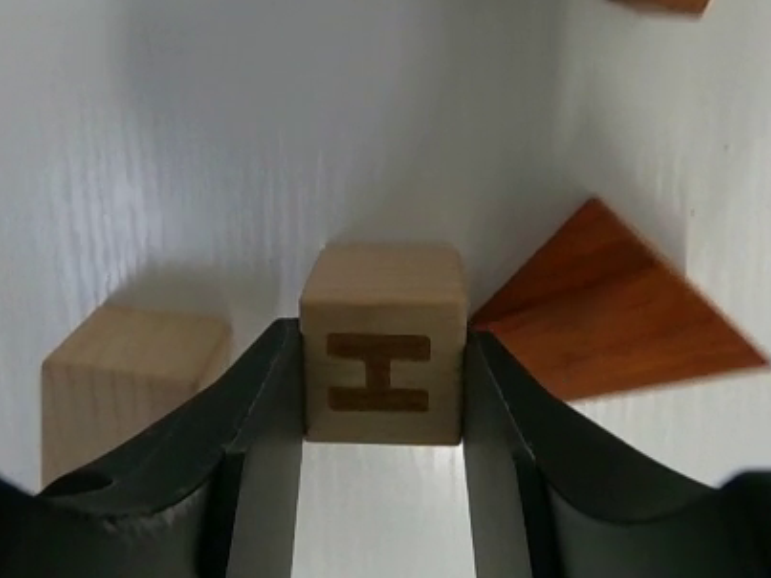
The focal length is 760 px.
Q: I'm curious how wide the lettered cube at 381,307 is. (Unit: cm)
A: Something like 2.8 cm.
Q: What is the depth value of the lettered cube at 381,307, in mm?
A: About 130 mm from the camera.
